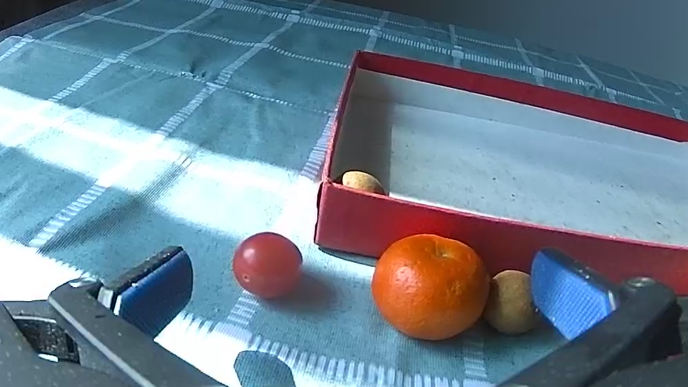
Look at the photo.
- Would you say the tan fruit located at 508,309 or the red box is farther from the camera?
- The red box
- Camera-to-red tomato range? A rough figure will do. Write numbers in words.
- Eighteen centimetres
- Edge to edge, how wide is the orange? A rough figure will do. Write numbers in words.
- Four centimetres
